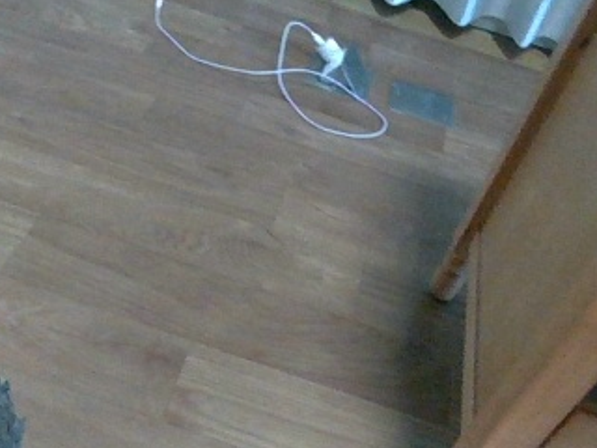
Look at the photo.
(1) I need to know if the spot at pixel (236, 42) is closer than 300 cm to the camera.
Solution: yes
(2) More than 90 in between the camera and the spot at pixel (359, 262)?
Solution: no
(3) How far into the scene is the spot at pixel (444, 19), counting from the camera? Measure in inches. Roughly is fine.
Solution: 66 in
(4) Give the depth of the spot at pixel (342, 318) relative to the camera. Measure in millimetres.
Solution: 924 mm
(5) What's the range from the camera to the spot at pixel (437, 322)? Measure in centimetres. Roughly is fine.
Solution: 96 cm
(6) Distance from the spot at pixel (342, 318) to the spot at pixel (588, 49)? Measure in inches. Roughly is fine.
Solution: 16 in
